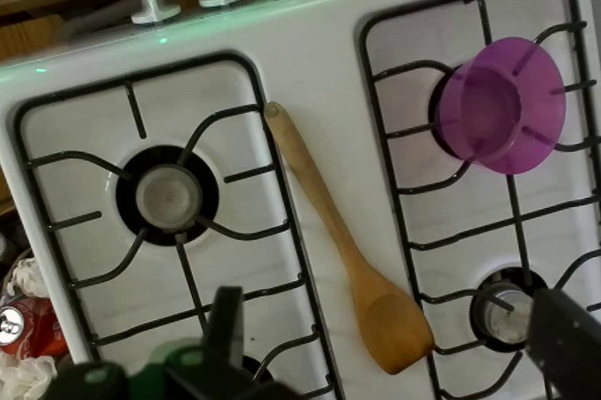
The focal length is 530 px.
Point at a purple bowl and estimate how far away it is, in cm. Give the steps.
Location: (503, 101)
Edge pixels: (483, 165), (526, 39)
Apparent size = sqrt((526 - 483)^2 + (165 - 39)^2) = 133 px
Physical size ≈ 12.2 cm
Distance = focal length * physical size / apparent size = 530 * 12.2 / 133 = 48.6 cm
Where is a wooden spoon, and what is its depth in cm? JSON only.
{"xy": [397, 335], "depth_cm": 55.7}
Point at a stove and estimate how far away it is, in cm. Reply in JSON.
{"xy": [167, 212], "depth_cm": 52.5}
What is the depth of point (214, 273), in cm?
55.3
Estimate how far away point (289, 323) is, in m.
0.570
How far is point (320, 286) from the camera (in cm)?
55.1
